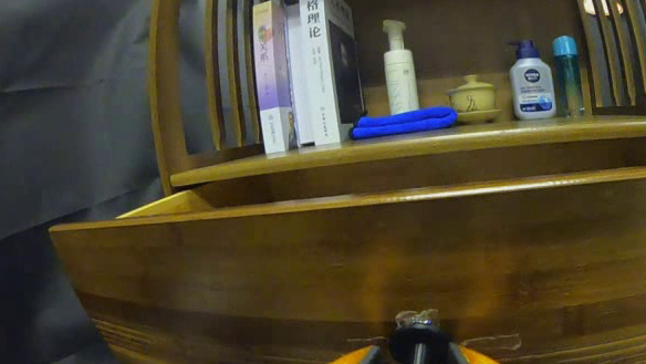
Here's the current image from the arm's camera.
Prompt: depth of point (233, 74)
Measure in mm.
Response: It's about 495 millimetres away.

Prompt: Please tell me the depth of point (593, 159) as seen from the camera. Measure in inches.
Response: I'd estimate 11 inches.

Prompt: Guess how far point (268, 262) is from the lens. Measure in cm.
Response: Around 15 centimetres.

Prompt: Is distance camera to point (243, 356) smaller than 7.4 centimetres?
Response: nope

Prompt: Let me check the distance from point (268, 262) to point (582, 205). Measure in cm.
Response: About 13 centimetres, straight-line.

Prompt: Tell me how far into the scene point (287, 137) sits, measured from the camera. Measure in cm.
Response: I'd estimate 49 centimetres.

